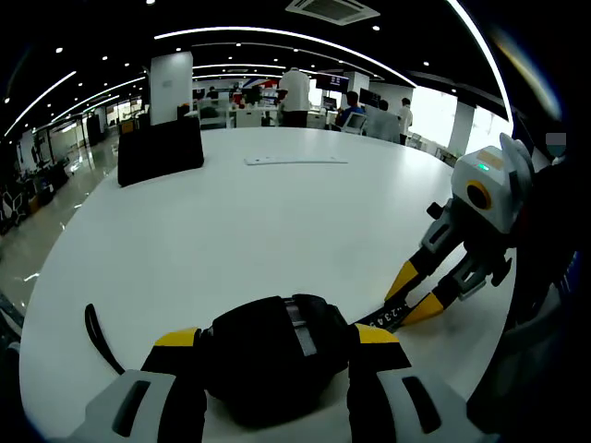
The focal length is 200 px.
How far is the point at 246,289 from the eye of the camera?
0.609 ft

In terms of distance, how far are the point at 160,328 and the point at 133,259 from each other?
0.108m

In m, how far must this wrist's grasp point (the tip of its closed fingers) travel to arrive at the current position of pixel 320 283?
0.089

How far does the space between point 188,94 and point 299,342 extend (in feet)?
18.004

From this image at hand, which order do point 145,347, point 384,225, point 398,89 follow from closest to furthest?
point 145,347 < point 384,225 < point 398,89

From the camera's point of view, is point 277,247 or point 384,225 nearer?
point 277,247

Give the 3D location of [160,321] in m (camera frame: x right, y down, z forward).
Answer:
(-0.116, 0.082, 0.142)

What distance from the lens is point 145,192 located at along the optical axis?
321mm

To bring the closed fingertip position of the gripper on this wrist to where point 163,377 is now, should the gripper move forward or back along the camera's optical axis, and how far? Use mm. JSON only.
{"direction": "back", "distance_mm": 66}

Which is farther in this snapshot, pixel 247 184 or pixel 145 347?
pixel 247 184

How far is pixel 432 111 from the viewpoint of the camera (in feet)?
10.578

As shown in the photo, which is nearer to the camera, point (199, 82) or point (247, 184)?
point (247, 184)

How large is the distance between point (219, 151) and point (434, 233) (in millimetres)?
567

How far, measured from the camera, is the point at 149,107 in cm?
324.2

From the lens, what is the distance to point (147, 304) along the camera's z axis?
0.499 feet

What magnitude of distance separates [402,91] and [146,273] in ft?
21.104

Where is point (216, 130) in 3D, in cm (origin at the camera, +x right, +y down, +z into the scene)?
(-34.4, -50.7, 84.2)

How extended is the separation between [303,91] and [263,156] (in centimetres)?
240.2

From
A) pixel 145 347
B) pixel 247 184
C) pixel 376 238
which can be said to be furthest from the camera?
pixel 247 184

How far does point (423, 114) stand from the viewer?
3.528 metres

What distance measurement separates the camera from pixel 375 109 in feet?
4.291

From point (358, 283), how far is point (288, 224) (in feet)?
0.411

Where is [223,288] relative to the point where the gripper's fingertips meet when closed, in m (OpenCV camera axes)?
(-0.066, -0.003, 0.068)

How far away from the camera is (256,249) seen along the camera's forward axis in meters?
0.230

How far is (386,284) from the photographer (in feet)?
0.659

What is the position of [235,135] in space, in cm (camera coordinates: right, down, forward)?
(-21.5, -41.3, 74.3)

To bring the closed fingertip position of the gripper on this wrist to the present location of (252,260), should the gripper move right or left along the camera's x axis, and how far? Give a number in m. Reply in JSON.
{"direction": "left", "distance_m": 0.041}
